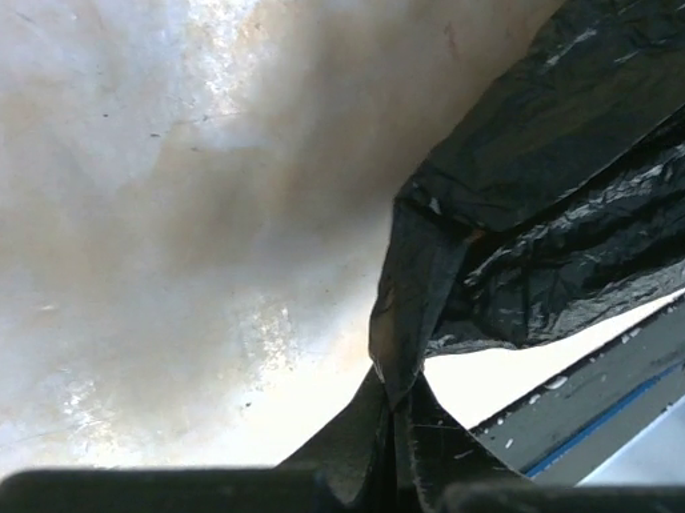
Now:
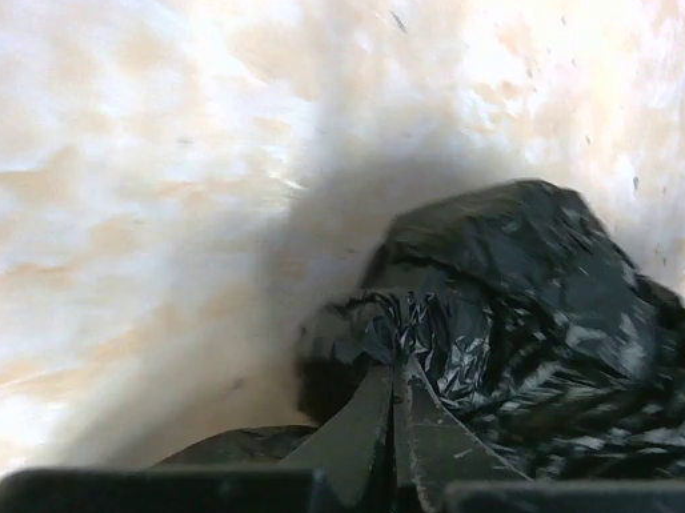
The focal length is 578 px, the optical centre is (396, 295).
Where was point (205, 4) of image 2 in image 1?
out of view
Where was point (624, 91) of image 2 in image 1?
out of view
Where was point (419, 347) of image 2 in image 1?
moved
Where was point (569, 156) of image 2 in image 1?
out of view
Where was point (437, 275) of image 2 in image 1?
moved
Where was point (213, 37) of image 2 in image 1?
out of view
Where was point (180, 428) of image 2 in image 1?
out of view
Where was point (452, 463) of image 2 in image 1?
on the gripper
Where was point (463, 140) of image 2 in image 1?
out of view
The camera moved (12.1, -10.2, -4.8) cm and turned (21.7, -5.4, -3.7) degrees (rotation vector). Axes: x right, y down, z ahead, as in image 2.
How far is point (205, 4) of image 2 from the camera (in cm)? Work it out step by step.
Same point in image 1: out of view, so can't triangulate
Depth ≈ 17.4 cm
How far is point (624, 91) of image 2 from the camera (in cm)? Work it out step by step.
Same point in image 1: out of view, so can't triangulate
Depth ≈ 27.7 cm
